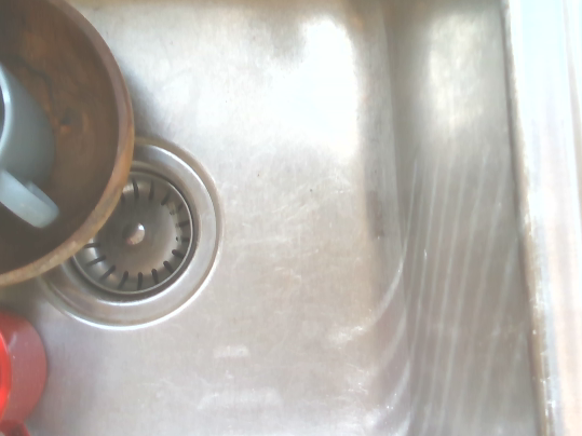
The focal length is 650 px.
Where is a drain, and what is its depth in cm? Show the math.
Location: (138, 253)
Edges: (109, 291), (177, 191)
Size in pixels = √((177 − 109)² + (291 − 191)²) = 121 px
Real size ≈ 7.4 cm
Distance from the camera = focal length × real size ÷ size in pixels = 650 × 7.4 ÷ 121 = 39.8 cm
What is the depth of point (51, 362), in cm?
39.3
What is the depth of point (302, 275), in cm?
40.0
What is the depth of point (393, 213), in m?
0.401
